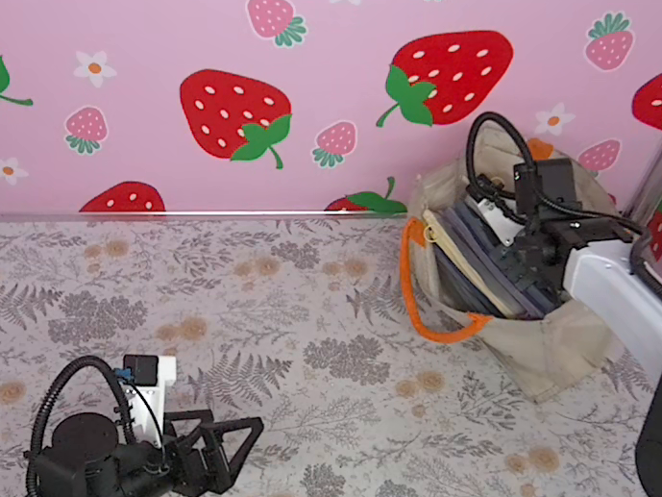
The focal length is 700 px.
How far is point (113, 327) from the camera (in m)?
1.093
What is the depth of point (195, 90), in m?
1.080
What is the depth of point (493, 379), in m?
1.032
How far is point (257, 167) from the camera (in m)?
1.196
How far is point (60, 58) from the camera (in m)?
1.040
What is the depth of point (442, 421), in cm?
98.8
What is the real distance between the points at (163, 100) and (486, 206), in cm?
52.3
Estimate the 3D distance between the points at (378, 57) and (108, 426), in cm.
69.7
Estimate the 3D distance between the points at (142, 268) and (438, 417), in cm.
52.7
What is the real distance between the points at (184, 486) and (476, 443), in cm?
46.1
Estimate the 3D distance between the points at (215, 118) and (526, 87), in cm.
48.5
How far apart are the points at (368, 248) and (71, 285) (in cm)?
50.1
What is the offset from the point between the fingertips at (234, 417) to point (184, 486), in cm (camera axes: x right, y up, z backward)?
-4.6, -5.3, 8.0
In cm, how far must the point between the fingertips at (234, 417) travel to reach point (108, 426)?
18.4
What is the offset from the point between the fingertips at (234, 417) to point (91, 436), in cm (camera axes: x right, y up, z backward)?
-11.7, 1.3, 16.0
